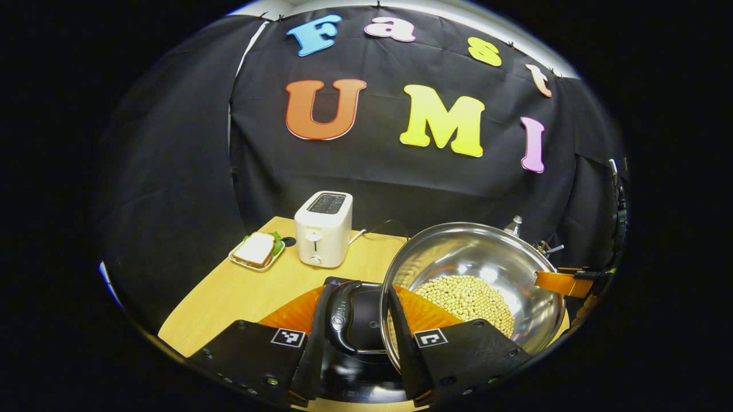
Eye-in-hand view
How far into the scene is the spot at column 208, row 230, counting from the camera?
21 inches
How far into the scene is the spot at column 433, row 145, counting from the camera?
24 inches
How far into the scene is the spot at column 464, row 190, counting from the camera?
25 inches
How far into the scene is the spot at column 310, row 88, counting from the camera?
21 inches
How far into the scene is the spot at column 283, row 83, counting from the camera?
20 inches
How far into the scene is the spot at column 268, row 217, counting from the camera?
28 inches
